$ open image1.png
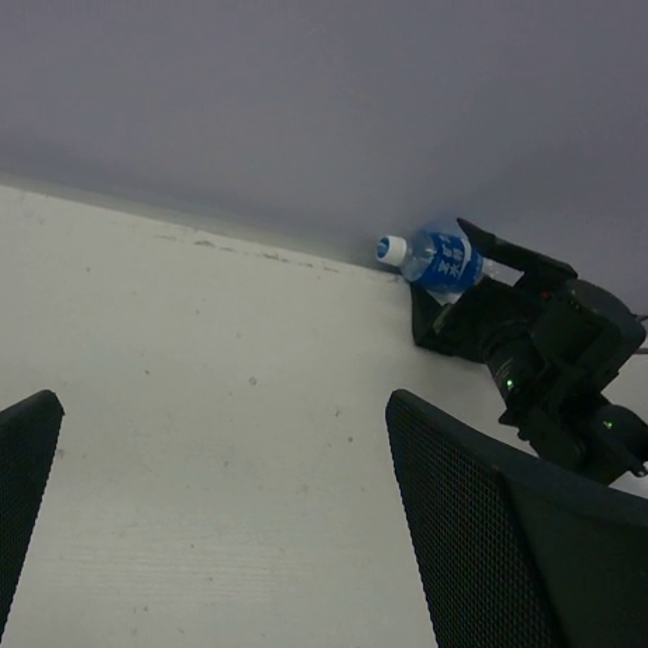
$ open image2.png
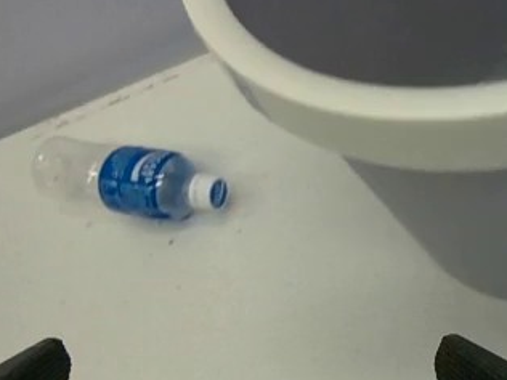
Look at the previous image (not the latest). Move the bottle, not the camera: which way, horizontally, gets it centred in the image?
Left

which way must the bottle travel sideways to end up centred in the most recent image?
Right

